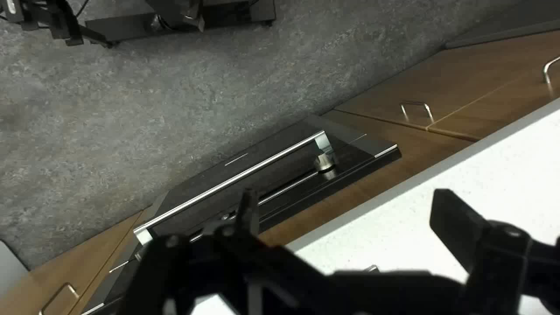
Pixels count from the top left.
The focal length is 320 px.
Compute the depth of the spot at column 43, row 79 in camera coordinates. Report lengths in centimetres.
Approx. 111.7 centimetres
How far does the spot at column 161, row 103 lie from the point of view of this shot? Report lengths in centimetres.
Approx. 117.6 centimetres
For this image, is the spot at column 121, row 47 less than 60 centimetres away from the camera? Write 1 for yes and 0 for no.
0
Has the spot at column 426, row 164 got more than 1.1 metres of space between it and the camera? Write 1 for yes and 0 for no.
0
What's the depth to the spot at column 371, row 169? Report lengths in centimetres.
Approx. 53.1 centimetres
